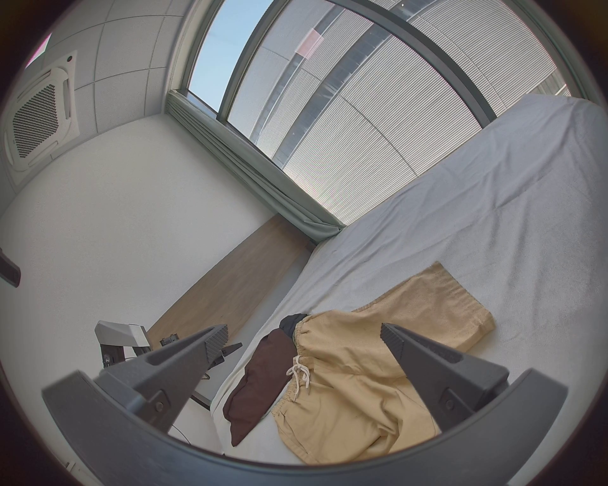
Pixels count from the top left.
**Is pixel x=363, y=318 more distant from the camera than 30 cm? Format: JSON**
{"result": true}

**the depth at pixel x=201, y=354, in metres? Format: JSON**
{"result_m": 0.060}

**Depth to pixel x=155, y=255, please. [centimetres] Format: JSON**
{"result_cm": 83.0}

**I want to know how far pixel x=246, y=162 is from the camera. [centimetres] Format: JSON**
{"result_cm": 128.9}

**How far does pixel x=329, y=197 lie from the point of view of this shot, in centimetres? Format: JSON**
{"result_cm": 130.4}

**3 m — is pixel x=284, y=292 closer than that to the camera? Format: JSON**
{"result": true}

